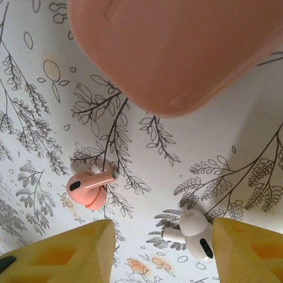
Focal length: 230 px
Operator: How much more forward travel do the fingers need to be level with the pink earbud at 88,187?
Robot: Roughly 23 mm.
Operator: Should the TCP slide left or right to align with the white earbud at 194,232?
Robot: Confirmed: right.
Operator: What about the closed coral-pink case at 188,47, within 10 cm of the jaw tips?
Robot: yes
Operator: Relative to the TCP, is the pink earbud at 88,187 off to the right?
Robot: no
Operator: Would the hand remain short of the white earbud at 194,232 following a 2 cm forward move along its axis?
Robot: no
